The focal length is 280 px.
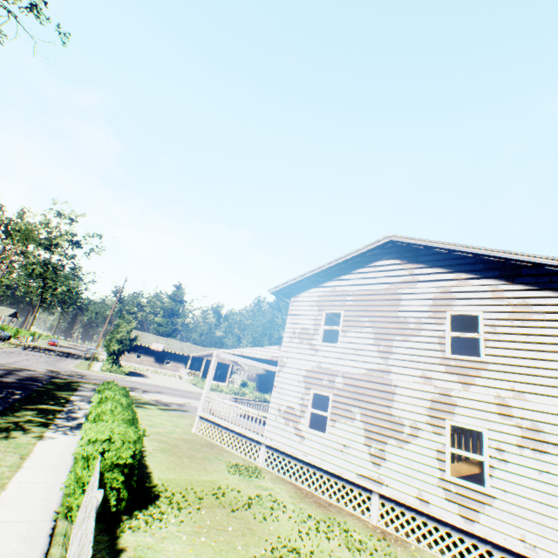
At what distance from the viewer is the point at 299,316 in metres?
13.8

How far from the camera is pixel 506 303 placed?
886 cm

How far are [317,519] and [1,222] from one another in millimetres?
54254

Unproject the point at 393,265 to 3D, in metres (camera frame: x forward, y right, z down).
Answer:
(11.77, 4.84, -0.57)

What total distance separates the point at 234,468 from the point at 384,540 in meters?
5.66

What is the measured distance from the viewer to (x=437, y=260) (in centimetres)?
1074

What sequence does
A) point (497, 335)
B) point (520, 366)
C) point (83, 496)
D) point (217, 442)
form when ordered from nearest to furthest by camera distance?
point (83, 496)
point (520, 366)
point (497, 335)
point (217, 442)

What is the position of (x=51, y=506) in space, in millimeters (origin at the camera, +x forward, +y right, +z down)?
(5902, -4805, 4823)

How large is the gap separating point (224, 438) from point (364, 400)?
7640 millimetres

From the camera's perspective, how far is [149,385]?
103 ft

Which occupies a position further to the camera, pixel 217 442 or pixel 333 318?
pixel 333 318

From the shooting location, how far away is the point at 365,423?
10.1 meters

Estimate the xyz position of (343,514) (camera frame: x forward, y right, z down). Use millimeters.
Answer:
(8961, 2058, 7575)

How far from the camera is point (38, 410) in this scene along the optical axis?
12.5m

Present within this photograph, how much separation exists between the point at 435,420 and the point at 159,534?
8098 mm

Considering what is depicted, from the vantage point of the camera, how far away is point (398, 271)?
37.8ft

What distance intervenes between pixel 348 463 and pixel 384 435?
1.68 meters

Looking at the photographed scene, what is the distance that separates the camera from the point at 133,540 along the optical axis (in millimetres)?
5602

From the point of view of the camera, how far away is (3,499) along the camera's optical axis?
19.0 ft

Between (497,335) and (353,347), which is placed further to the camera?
(353,347)

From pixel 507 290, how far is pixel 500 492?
5.70 meters

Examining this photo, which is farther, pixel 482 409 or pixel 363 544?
pixel 482 409

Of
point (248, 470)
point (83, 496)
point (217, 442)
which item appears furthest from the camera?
point (217, 442)
